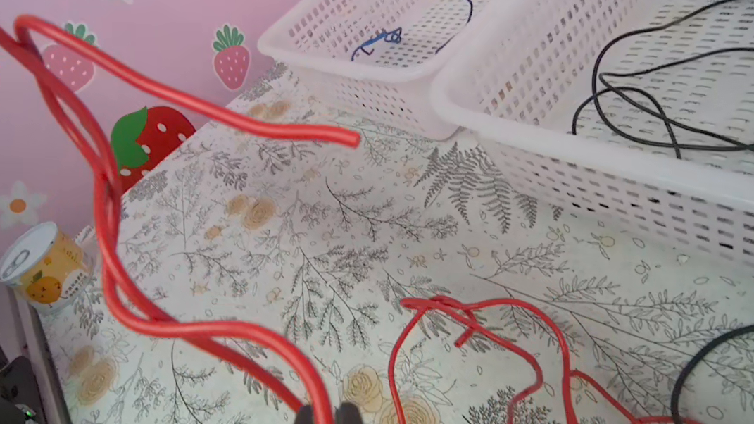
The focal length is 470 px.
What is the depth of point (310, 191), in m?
0.487
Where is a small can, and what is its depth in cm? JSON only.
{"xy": [44, 267], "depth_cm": 49.7}
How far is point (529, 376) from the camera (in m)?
0.281
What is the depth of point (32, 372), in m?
0.459
